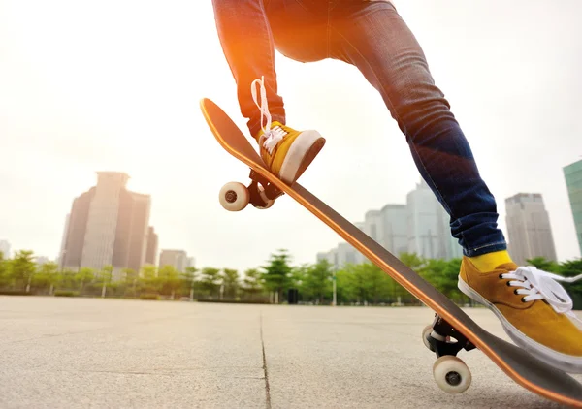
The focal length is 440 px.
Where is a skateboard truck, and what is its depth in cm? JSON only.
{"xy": [447, 356], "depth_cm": 58.6}
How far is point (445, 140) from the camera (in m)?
0.675
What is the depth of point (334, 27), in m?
0.811
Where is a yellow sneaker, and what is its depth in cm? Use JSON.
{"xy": [284, 142], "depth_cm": 74.2}
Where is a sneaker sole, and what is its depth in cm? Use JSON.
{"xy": [301, 156], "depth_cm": 72.2}
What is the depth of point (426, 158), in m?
0.692
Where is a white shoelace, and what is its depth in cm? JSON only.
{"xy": [264, 110], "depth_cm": 81.1}
